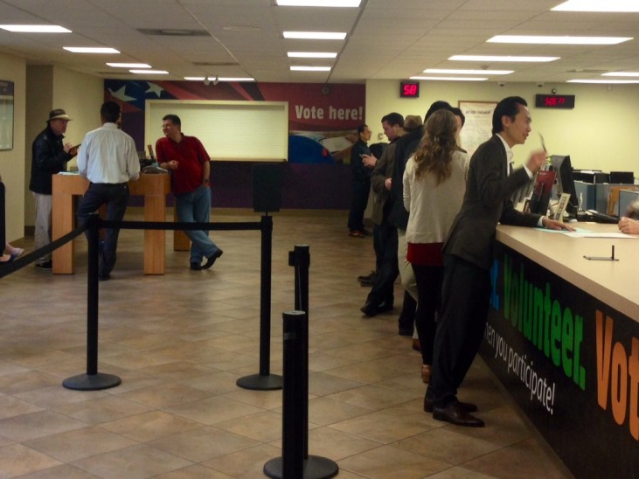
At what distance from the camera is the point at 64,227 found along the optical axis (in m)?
9.28

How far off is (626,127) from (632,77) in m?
1.74

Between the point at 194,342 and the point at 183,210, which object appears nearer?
the point at 194,342

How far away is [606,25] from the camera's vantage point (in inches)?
337

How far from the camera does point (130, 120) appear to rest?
17.4m

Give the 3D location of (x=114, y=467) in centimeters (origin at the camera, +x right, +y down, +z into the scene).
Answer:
(-85, 95, 380)

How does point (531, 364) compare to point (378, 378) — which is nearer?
point (531, 364)

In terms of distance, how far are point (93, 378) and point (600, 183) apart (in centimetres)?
774

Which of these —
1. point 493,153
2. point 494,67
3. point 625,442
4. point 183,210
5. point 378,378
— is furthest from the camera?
point 494,67

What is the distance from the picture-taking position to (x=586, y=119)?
15771 mm

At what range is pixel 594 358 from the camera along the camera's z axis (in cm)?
343

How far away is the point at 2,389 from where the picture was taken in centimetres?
500

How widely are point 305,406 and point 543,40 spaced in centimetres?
718

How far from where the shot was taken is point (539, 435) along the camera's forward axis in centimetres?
421

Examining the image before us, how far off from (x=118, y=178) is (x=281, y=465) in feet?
18.8

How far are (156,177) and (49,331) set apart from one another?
3281mm

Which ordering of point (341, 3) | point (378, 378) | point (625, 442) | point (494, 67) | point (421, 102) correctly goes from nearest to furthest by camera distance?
point (625, 442) → point (378, 378) → point (341, 3) → point (494, 67) → point (421, 102)

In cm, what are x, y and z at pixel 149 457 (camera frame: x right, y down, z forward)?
(-73, 94, 393)

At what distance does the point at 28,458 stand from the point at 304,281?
1.46 m

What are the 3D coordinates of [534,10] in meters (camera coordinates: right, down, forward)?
(1.78, -1.89, 7.57)

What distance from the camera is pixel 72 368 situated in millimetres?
5487

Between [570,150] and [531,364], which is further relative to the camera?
[570,150]

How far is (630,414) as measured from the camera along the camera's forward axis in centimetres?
301
